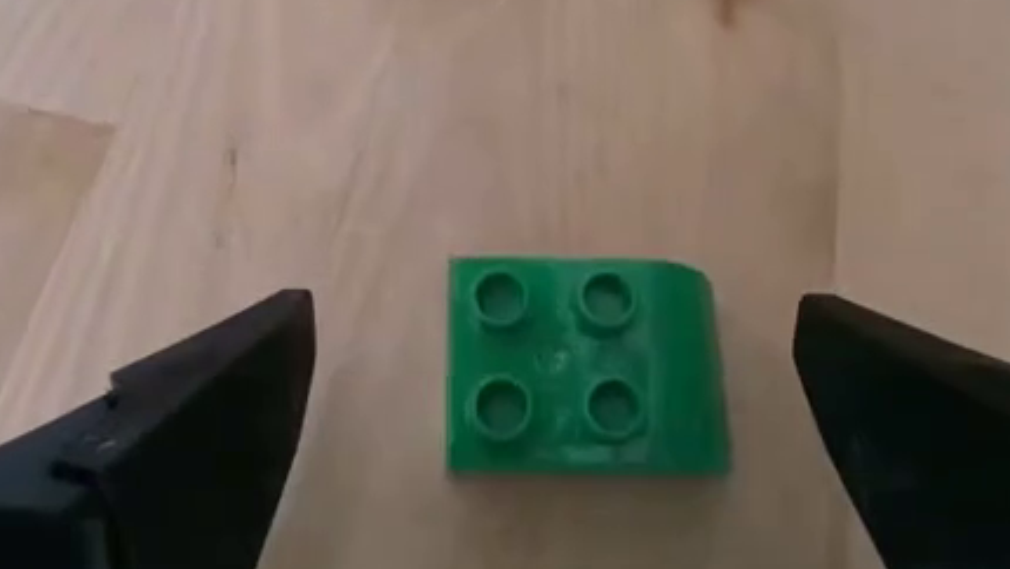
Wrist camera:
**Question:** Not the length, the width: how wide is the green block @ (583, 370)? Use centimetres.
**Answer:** approximately 3.2 cm

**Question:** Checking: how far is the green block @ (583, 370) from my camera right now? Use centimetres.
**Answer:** approximately 11.6 cm

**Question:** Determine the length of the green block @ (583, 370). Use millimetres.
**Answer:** approximately 46 mm

